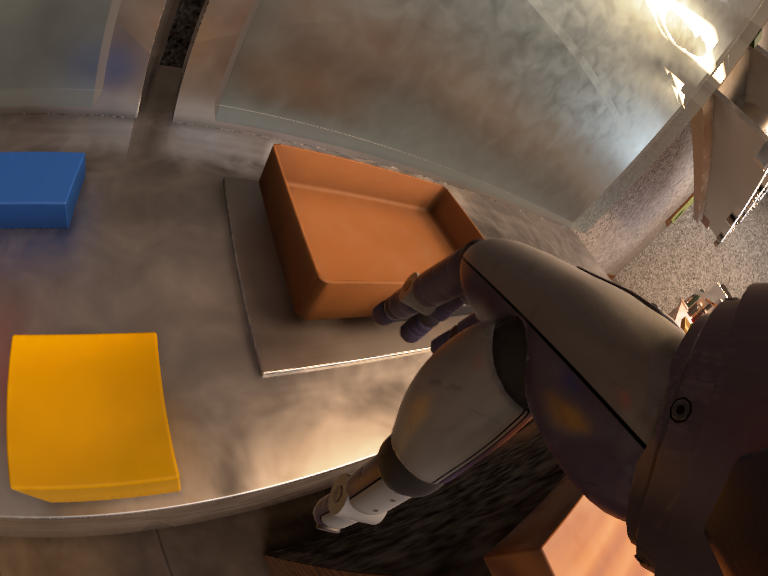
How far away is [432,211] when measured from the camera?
490 millimetres

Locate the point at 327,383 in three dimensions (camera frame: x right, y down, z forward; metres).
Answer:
(-0.045, 0.077, 0.266)

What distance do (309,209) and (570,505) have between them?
1.169 ft

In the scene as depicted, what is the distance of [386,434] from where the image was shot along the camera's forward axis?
263mm

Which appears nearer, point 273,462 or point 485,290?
point 485,290

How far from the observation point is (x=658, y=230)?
15.508ft

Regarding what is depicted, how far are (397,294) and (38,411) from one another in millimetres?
201

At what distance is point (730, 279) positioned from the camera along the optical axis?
13.800ft

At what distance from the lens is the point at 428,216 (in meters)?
0.487

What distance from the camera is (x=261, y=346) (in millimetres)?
247

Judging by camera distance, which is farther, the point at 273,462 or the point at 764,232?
the point at 764,232

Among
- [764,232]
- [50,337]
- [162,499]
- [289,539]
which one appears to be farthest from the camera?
[764,232]

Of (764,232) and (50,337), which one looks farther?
(764,232)

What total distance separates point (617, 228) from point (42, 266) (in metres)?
4.676

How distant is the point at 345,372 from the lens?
282 millimetres

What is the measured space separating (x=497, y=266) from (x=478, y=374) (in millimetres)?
38

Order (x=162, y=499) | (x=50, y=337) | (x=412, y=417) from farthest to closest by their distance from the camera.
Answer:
(x=162, y=499), (x=50, y=337), (x=412, y=417)

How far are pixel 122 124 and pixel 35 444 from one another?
40.4cm

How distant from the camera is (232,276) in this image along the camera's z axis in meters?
0.281

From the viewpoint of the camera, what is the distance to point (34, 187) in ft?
0.567

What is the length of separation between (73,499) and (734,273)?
803.8 cm

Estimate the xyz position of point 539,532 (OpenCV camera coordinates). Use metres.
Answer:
(0.100, 0.158, 0.166)

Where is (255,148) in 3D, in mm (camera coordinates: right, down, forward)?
(-179, -194, 427)
